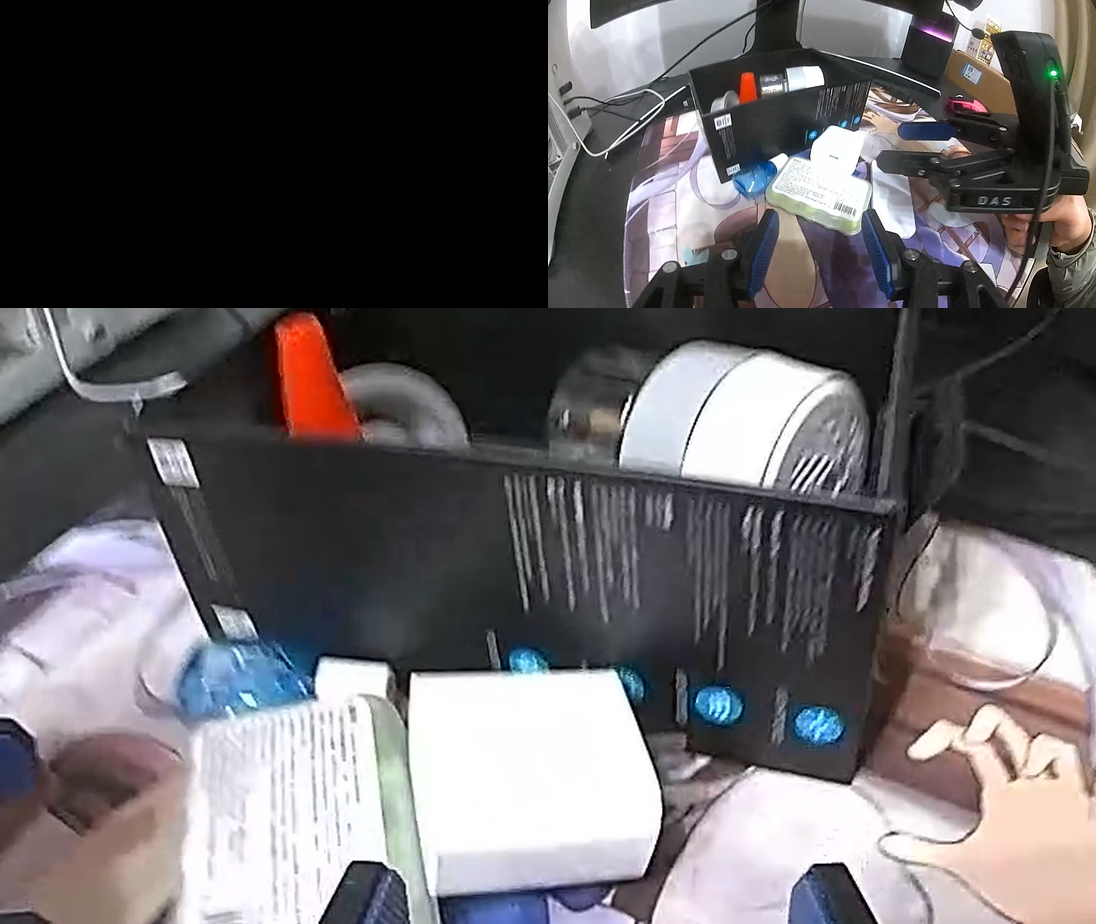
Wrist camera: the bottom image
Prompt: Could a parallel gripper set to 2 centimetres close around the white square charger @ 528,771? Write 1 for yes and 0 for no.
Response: 0

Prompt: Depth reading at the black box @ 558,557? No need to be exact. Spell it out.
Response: seventeen centimetres

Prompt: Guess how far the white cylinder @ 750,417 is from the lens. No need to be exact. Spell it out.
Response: twenty centimetres

